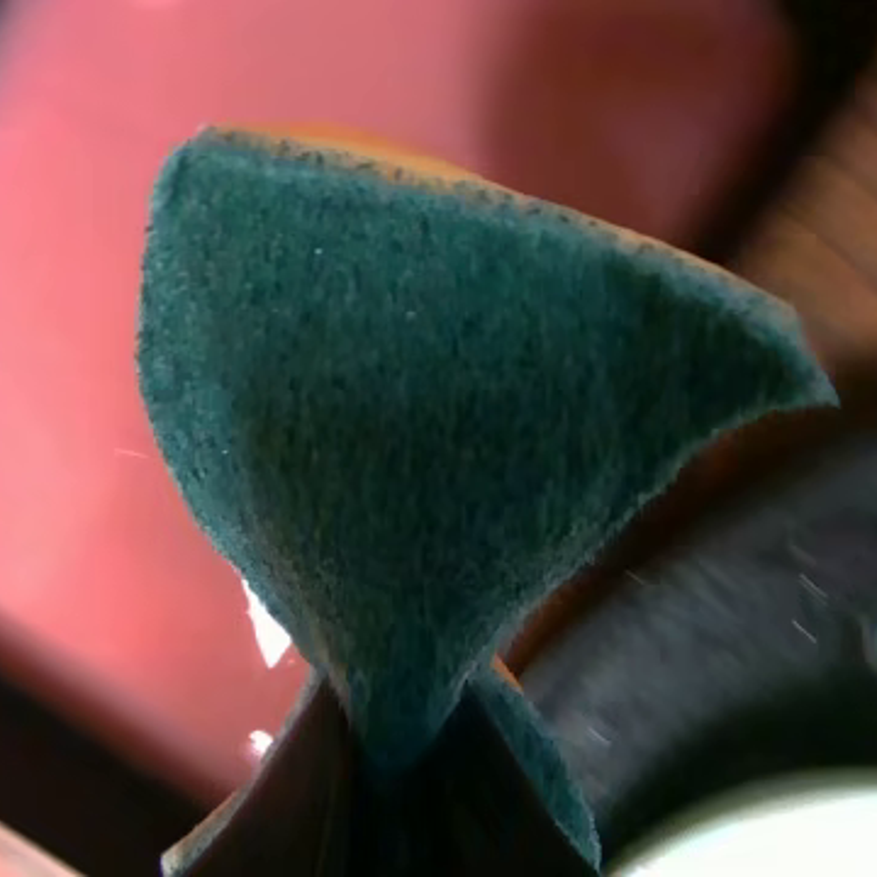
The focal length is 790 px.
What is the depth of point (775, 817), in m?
0.214
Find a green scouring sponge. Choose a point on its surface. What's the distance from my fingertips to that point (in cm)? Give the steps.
Where the fingertips would meet: pixel (386, 719), depth ~ 9.5 cm
Green scouring sponge: pixel (444, 366), depth ~ 7.2 cm
Ahead = object depth - fingertip depth = 7.2 - 9.5 = -2.3 cm
Right of the fingertips ~ 0.6 cm
Down from the fingertips ~ -4.0 cm
Straight-line distance = sqrt(ahead**2 + right**2 + down**2) = sqrt((-2.3)**2 + 0.6**2 + (-4.0)**2) = 4.7 cm
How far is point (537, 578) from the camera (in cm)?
7.6
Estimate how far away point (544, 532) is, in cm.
7.4
